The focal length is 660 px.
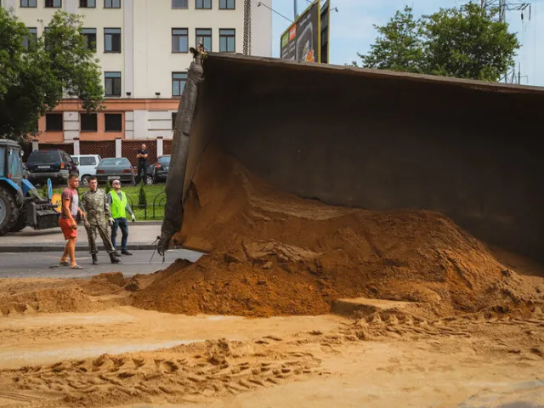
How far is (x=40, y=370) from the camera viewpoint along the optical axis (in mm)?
4617

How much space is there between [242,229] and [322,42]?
1271cm

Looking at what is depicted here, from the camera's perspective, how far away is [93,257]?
12.8 metres

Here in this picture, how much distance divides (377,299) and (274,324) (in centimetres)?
112

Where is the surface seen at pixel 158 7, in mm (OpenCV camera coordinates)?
(-7035, -12199, 41103)

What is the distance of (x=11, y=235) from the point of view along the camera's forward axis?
17741 mm

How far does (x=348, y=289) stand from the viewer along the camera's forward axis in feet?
22.1

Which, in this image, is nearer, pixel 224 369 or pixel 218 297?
pixel 224 369

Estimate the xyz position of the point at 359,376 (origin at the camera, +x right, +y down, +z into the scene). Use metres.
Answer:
(0.60, 1.17, 4.51)

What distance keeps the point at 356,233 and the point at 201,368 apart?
3.02m

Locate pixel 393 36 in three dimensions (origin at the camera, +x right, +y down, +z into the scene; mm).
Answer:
(6235, -8541, 34113)

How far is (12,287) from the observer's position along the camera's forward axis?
8.42 m

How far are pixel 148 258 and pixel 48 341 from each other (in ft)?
28.0

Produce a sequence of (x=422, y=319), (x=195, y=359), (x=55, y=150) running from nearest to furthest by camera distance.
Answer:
(x=195, y=359), (x=422, y=319), (x=55, y=150)

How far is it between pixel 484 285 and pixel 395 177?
1.74 m

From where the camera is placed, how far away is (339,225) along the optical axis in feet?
24.0

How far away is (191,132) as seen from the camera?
23.2ft

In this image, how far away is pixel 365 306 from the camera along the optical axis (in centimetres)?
627

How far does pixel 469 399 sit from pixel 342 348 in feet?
4.14

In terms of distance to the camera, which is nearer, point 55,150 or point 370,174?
point 370,174

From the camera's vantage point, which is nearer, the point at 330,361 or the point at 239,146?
the point at 330,361

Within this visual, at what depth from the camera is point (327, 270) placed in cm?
689

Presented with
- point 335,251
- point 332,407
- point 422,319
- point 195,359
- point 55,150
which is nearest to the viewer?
point 332,407
